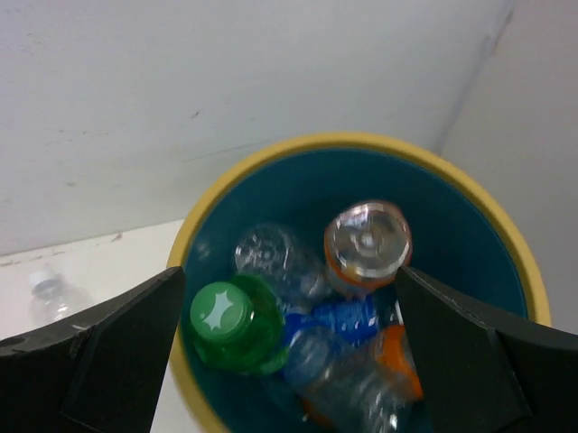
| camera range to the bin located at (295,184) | 32.0 cm |
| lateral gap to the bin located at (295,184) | 0.5 cm to the right |
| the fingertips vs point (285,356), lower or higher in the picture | higher |
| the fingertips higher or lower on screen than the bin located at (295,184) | lower |
